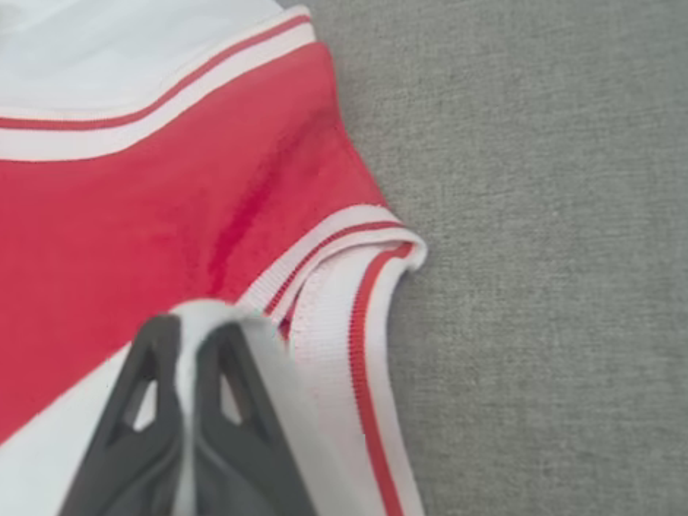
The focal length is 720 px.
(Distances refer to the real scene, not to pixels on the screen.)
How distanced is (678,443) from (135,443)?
0.13 meters

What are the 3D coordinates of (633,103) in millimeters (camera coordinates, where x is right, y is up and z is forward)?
(71, 39, 201)

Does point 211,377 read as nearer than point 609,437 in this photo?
Yes

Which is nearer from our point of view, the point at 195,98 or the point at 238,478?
the point at 238,478

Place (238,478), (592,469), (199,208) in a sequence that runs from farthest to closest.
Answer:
(199,208) > (592,469) > (238,478)

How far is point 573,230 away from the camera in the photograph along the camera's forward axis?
0.615 feet

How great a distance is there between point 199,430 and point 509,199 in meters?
0.13

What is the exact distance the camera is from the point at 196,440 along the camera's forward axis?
0.08 m

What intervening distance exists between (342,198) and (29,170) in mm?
104

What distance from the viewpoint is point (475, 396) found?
17.3cm

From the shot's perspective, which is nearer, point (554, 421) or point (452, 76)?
point (554, 421)

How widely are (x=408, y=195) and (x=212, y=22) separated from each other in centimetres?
9.0

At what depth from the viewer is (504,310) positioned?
181 mm

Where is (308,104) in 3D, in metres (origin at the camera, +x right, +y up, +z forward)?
(-0.009, 0.041, 0.195)

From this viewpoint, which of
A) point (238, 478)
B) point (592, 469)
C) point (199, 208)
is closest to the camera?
point (238, 478)

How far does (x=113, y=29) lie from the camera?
0.802ft

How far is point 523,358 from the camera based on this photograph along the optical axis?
0.17m

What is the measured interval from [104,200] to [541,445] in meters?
0.13

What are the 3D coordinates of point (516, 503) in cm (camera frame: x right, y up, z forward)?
(3.4, -5.0, 16.4)

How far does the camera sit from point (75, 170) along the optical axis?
8.51 inches

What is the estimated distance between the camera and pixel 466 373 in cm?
17.6

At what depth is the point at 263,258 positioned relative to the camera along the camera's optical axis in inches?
7.41

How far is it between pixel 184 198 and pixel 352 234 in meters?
0.05
